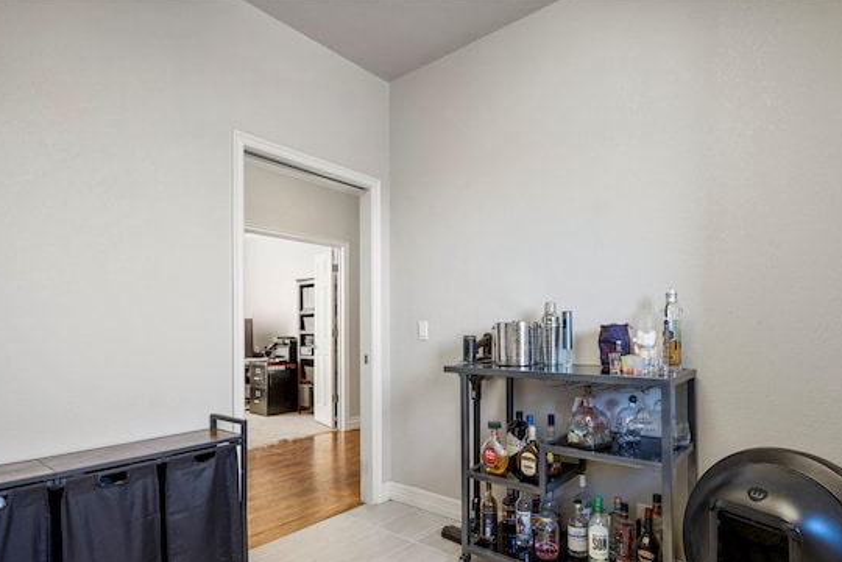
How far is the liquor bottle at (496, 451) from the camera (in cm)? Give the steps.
Edge pixels: (494, 420), (494, 475)
Actual size ≈ 25.3 cm
Size in the image = 475 − 420 = 55 px
Focal length ≈ 450 px
Depth = focal length × actual size ÷ size in the image = 450 × 25.3 ÷ 55 = 207.0 cm
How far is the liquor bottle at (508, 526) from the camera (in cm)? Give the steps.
Edge pixels: (508, 488), (507, 555)
Actual size ≈ 32.5 cm
Size in the image = √((508 − 507)² + (555 − 488)²) = 67 px
Depth = focal length × actual size ÷ size in the image = 450 × 32.5 ÷ 67 = 218.3 cm
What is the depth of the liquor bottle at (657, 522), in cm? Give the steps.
Edge pixels: (658, 493), (658, 544)
Actual size ≈ 20.9 cm
Size in the image = 544 − 493 = 51 px
Depth = focal length × actual size ÷ size in the image = 450 × 20.9 ÷ 51 = 184.4 cm
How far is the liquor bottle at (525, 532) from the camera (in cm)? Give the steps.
Edge pixels: (524, 491), (524, 561)
Actual size ≈ 32.5 cm
Size in the image = 561 − 491 = 70 px
Depth = focal length × actual size ÷ size in the image = 450 × 32.5 ÷ 70 = 208.9 cm
